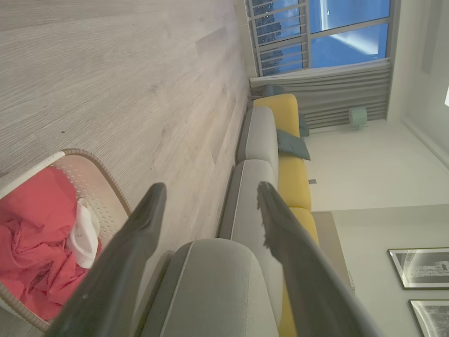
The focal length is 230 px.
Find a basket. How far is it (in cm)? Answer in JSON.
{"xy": [94, 183], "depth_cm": 45.7}
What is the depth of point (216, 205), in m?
1.55
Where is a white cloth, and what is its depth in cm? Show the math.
Pixel: (81, 242)
Edges: (77, 263), (91, 207)
Size in pixels = √((91 − 77)² + (263 − 207)²) = 58 px
Real size ≈ 11.1 cm
Depth = focal length × real size / size in pixels = 230 × 11.1 / 58 = 44.0 cm
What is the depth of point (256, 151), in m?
2.13
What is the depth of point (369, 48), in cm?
355.7
